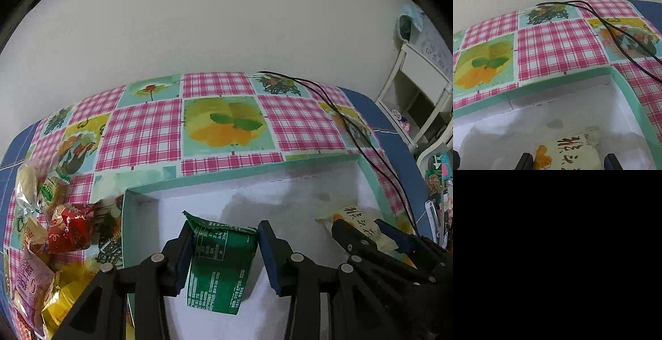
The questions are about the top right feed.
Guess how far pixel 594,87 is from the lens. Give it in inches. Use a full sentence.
In this image, the depth of pixel 594,87 is roughly 7.2 inches.
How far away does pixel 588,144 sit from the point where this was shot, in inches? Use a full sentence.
From the lens, pixel 588,144 is about 4.6 inches away.
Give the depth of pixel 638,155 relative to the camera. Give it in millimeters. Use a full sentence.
Along the camera's viewing axis, pixel 638,155 is 133 millimeters out.
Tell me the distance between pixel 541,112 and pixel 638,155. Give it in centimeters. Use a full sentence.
distance from pixel 541,112 to pixel 638,155 is roughly 11.3 centimeters
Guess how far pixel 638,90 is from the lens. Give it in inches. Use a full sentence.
Seen from the camera, pixel 638,90 lies at a depth of 7.2 inches.
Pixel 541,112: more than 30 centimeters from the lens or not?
No.
